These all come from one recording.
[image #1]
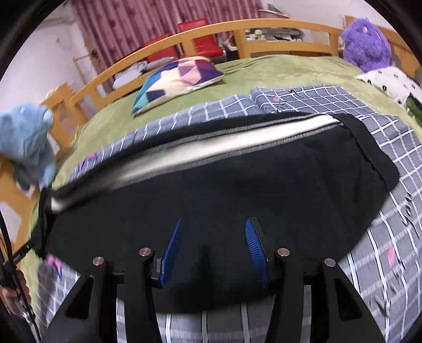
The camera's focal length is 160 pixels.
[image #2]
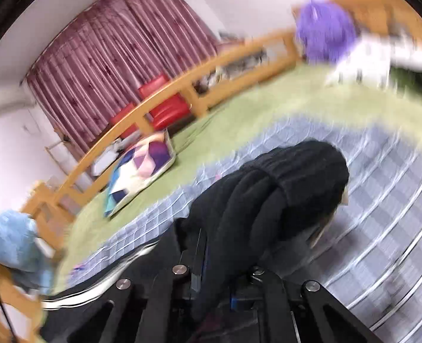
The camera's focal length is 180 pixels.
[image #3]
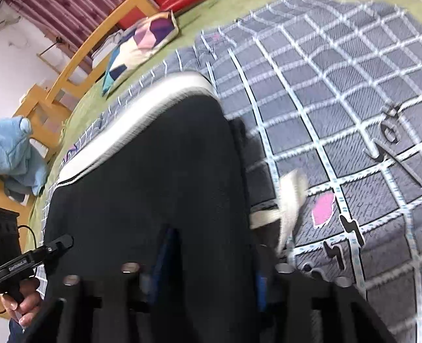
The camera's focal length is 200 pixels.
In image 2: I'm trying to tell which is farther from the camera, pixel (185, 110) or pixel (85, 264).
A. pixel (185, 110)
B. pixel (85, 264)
A
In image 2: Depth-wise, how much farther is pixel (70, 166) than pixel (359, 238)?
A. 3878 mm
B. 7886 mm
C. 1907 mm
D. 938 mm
C
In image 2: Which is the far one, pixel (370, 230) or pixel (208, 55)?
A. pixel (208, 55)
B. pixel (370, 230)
A
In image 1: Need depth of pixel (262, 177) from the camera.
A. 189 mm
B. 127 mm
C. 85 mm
A
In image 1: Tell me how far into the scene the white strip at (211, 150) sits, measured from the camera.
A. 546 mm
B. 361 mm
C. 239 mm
C
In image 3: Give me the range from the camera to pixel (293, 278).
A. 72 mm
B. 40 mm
A
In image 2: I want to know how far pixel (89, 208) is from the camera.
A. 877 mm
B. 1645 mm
A
